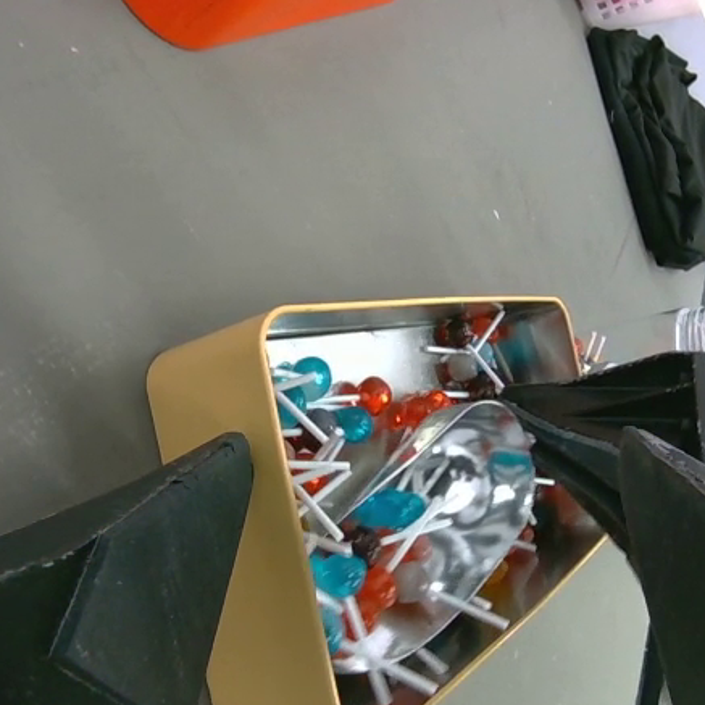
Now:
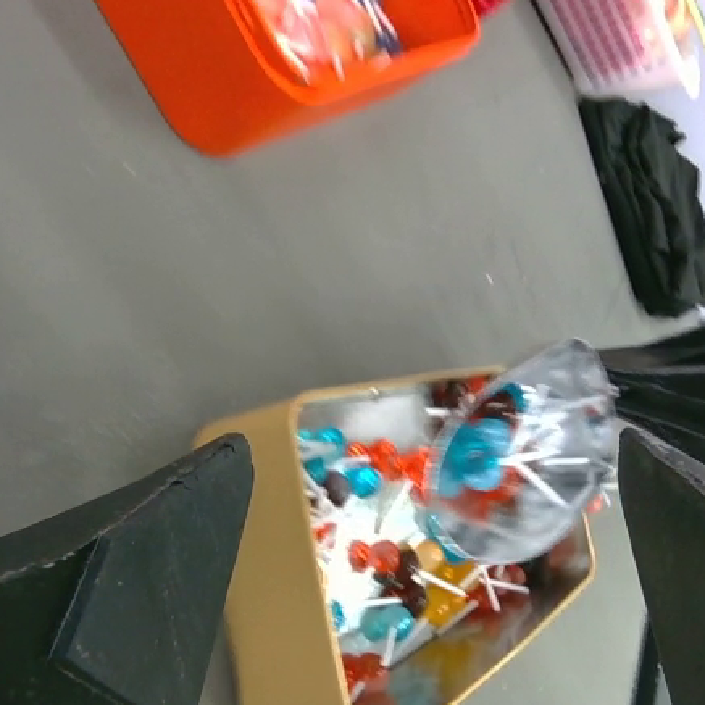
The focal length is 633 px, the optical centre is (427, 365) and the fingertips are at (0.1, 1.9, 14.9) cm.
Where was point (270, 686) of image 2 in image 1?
[242, 667]
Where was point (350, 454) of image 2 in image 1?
[338, 393]
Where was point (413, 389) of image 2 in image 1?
[412, 321]
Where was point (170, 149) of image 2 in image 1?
[128, 34]
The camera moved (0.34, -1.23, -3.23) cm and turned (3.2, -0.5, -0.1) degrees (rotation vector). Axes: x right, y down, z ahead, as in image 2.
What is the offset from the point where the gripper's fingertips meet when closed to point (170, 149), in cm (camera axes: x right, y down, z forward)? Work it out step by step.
In image 1: (128, 34)
Lens distortion: small
Without the rotation = (128, 34) rotated by (-3.2, 0.5, 0.1) degrees = (143, 78)
Disparity in y = 78 - 149 = -71 px
Pixels from centre = 78 - 365 = -287 px
Depth = (focal length * move down - pixels from centre * move ahead) / disparity = (633 * (-1.23) - (-287) * (-3.23)) / (-71) = (-778.59 - 927.01) / (-71) = -1705.6 / (-71) = 24.0 cm
Right of the camera = (x - centre x) * depth / focal length = (170 - 427) * 24.0 / 633 = -9.7 cm
Down from the camera = (y - centre y) * depth / focal length = (149 - 365) * 24.0 / 633 = -8.2 cm
From the fingertips = (right, down, depth) - fingertips = (-9.7, -8.2, 24.0) - (0.1, 1.9, 14.9) = (-9.8, -10.1, 9.1) cm
Between the fingers? no
